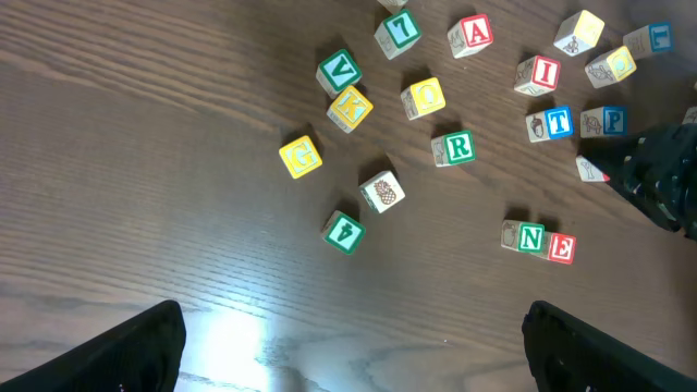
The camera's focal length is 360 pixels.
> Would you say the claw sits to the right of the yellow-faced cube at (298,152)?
Yes.
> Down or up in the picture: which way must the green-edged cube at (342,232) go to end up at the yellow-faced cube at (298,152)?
Up.
